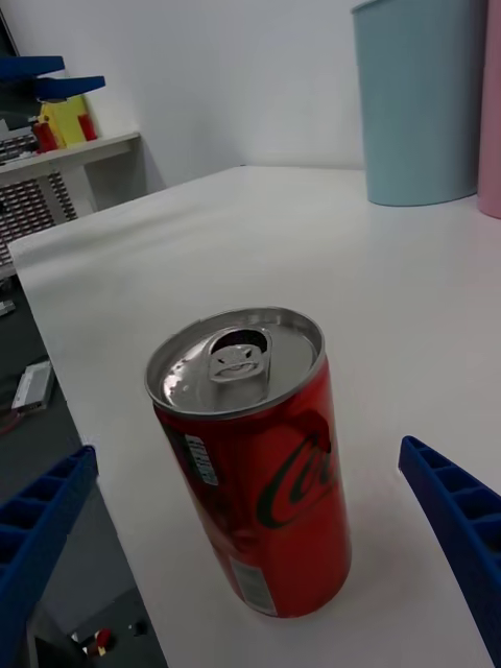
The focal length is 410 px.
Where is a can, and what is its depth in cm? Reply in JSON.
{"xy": [257, 460], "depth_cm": 10.4}
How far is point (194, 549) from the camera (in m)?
0.18
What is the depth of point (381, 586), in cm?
15.1
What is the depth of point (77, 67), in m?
1.92
